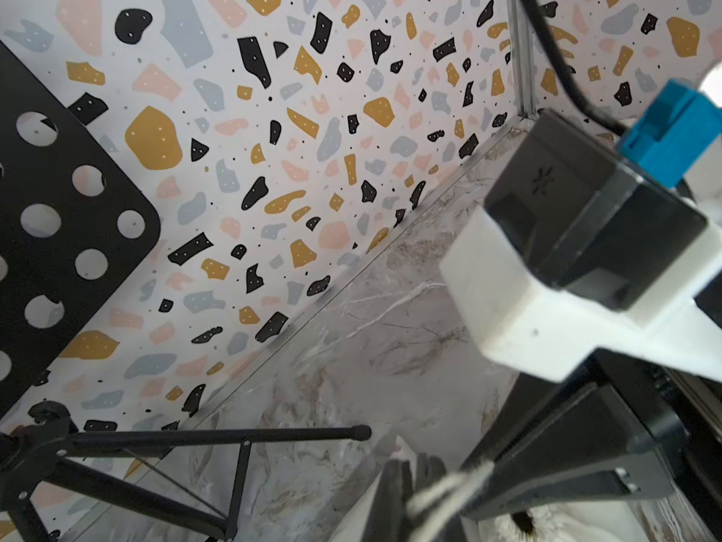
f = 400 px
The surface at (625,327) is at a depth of 76 millimetres.
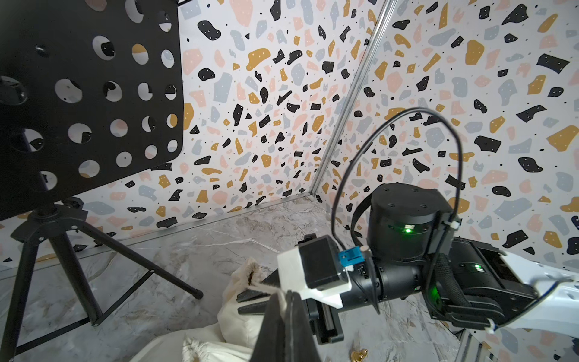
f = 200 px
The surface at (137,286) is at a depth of 388 millimetres.
